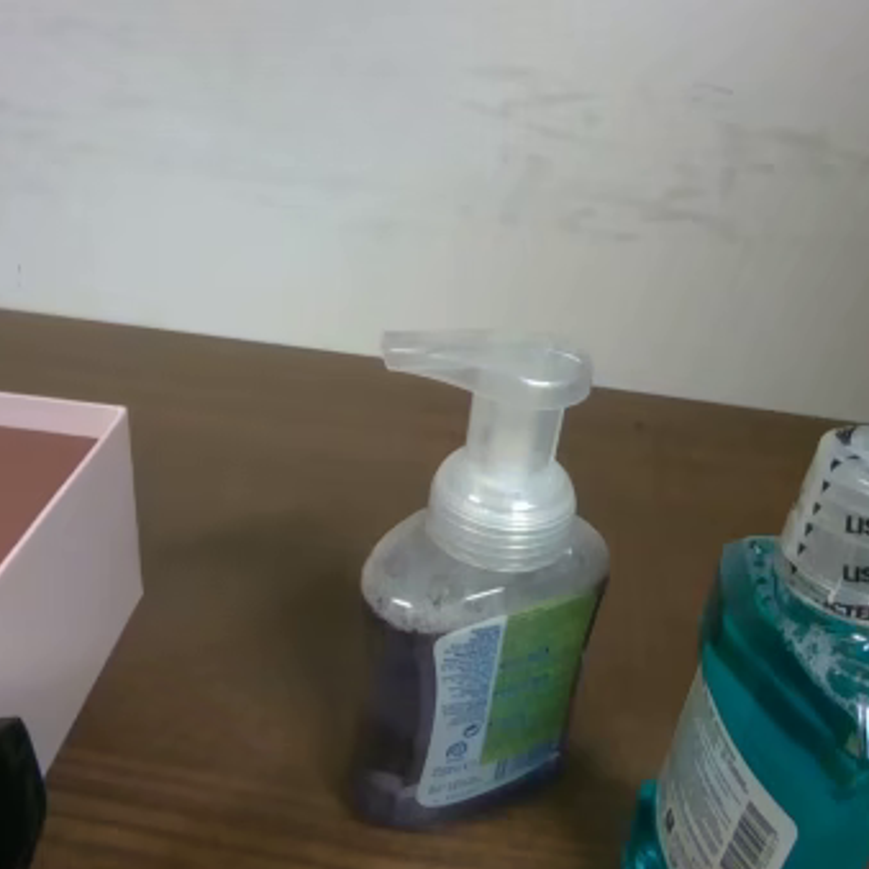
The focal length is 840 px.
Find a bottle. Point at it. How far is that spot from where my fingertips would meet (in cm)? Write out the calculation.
Where the fingertips would meet: pixel (437, 764), depth ≈ 9.5 cm
Bottle: pixel (483, 575), depth ≈ 23.2 cm
Ahead = object depth − fingertip depth = 23.2 − 9.5 = 13.7 cm
Right of the fingertips ≈ 1.3 cm
Down from the fingertips ≈ -0.2 cm
Total distance = √(ahead² + right² + down²) = √(13.7² + 1.3² + (-0.2)²) = 13.8 cm
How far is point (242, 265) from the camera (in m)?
0.60
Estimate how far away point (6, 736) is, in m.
0.09
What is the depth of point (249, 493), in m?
0.45
